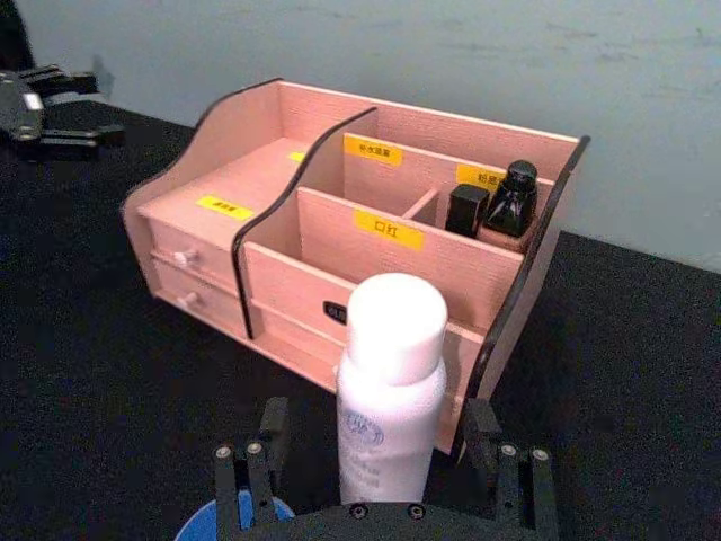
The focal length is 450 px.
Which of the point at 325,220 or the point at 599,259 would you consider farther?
the point at 599,259

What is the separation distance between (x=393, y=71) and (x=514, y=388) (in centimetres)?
35.0

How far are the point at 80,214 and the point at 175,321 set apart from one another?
0.755ft

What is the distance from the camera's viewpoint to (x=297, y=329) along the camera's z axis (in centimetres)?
30.3

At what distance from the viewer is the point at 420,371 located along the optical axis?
0.155 meters

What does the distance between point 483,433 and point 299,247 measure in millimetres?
222

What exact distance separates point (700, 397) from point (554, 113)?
265 millimetres

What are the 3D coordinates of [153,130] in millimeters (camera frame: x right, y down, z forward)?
(-318, -220, 689)

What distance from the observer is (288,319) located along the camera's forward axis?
11.58 inches

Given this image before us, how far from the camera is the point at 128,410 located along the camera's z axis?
0.287 m

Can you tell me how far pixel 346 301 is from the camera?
9.96 inches

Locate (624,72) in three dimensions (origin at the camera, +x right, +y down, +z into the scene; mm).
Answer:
(225, -167, 369)

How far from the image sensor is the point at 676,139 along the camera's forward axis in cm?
37.5

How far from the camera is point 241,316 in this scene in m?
0.323

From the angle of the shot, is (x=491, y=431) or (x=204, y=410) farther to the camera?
(x=204, y=410)

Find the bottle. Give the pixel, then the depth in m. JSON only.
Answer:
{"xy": [389, 384], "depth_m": 0.158}

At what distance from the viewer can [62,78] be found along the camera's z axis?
0.384 metres

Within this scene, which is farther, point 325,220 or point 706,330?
point 706,330
